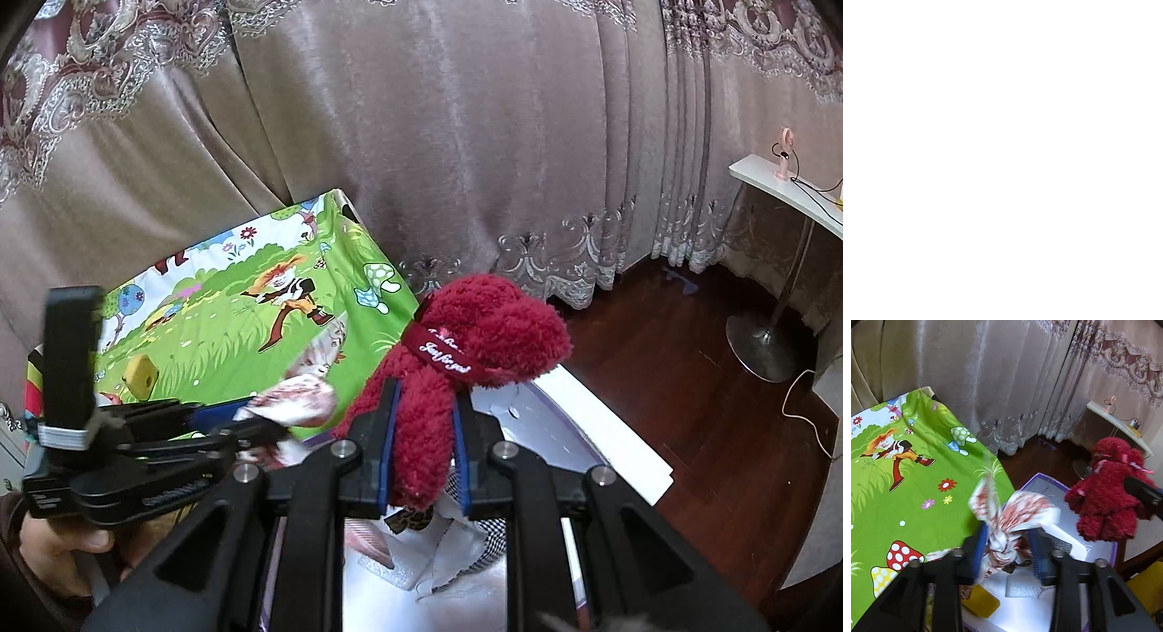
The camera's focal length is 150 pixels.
| farther object (the box near [1080, 551] | point [1058, 409]) | point [1058, 409] |
| camera range to point [910, 404] | 361 mm |
| camera range to point [1124, 516] | 95 mm |
| farther object (point [886, 495] | point [1025, 477]) | point [1025, 477] |
| point [1124, 516] to the box near [1080, 551] straight line | 291 mm |
| point [918, 396] depth value | 328 mm |
| point [947, 529] camera depth | 198 mm |
| straight-line distance point [910, 404] to point [918, 396] | 64 mm |
